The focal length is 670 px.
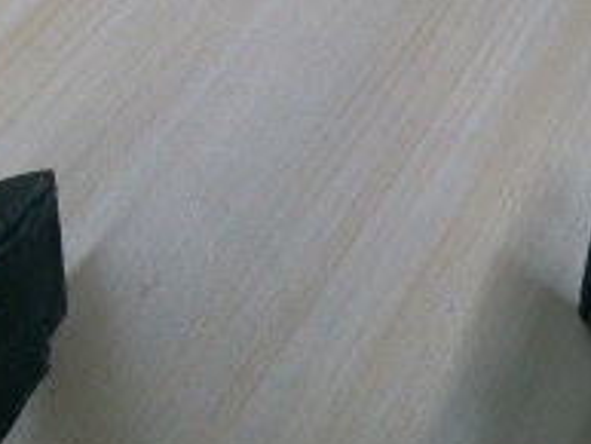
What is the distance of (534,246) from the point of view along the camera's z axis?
4.45 inches

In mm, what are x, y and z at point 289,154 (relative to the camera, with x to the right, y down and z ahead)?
(-1, -12, 118)

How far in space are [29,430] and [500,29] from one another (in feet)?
0.362

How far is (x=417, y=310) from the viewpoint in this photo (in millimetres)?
108

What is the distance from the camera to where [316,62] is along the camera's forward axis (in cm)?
12.6

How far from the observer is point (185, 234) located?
0.111m

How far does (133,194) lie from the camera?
113 mm

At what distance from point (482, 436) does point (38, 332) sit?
0.064 meters

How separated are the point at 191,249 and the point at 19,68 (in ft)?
0.164

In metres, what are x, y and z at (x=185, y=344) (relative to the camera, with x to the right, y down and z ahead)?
(-0.017, 0.019, 0.104)

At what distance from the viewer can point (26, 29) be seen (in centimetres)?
12.5

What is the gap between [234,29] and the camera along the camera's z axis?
0.420ft

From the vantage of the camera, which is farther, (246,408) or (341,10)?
(341,10)

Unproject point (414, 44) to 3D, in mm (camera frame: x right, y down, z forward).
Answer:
(23, -35, 128)

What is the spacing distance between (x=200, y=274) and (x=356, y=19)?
6.0 centimetres

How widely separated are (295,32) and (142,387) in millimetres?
71

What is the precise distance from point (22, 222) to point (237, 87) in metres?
0.056

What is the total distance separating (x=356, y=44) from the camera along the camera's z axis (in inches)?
5.03

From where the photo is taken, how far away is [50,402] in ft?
0.326

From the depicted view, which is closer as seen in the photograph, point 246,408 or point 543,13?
point 246,408
